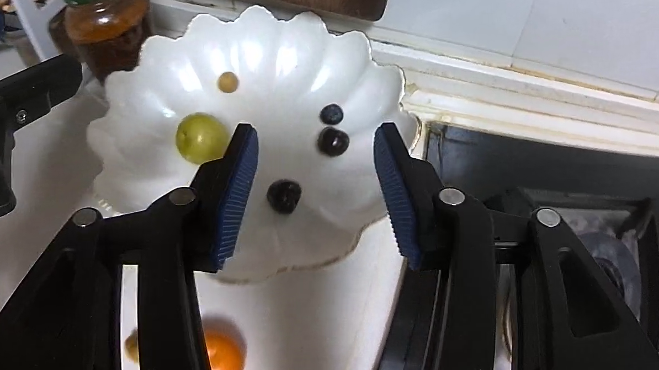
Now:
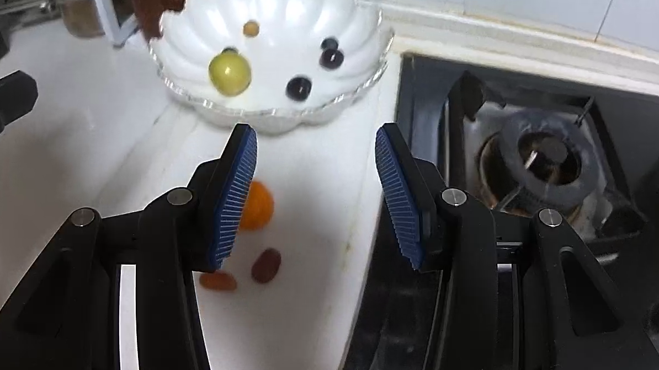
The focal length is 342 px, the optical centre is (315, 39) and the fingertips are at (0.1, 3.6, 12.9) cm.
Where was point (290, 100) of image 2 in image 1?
[272, 210]
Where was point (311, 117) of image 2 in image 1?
[297, 255]
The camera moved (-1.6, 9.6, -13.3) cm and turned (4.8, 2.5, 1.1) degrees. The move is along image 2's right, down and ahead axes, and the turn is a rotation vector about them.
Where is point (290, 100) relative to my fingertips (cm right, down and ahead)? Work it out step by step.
Same point in image 1: (272, 210)
Lens distortion: too large to triangulate
Estimated depth: about 38.0 cm
Right of the camera = (x - centre x) * depth / focal length = (290 - 315) * 38.0 / 342 = -2.8 cm
Down from the camera = (y - centre y) * depth / focal length = (100 - 39) * 38.0 / 342 = 6.8 cm
From the fingertips = (right, down, depth) - fingertips = (-2.8, 6.8, 38.0) - (0.1, 3.6, 12.9) = (-2.9, 3.2, 25.1) cm
If I closed now, would that point be between the fingertips? no
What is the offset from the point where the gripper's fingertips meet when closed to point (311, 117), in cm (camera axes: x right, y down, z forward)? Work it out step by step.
Same point in image 1: (297, 255)
Lens distortion: too large to triangulate
Estimated depth: about 31.3 cm
Right of the camera: about -0.4 cm
Down from the camera: about 7.3 cm
From the fingertips = (right, down, depth) - fingertips = (-0.4, 7.3, 31.3) - (0.1, 3.6, 12.9) = (-0.5, 3.7, 18.4) cm
If I closed now, would that point be between the fingertips? no
